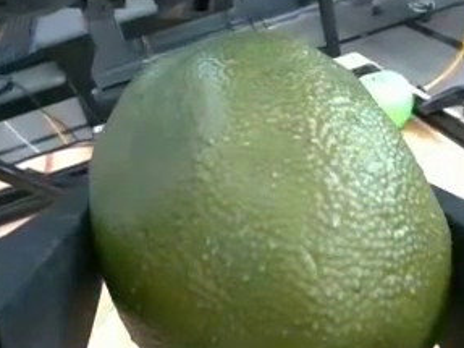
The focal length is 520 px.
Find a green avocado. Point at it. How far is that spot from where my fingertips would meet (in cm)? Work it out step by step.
Where the fingertips would meet: pixel (257, 201), depth ≈ 10.9 cm
Green avocado: pixel (270, 211), depth ≈ 7.3 cm
Ahead = object depth - fingertip depth = 7.3 - 10.9 = -3.6 cm
Right of the fingertips ≈ -0.2 cm
Down from the fingertips ≈ -0.5 cm
Straight-line distance = √(ahead² + right² + down²) = √((-3.6)² + (-0.2)² + (-0.5)²) = 3.6 cm
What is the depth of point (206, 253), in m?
0.073
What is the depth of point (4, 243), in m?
0.076
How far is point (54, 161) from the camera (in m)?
0.869
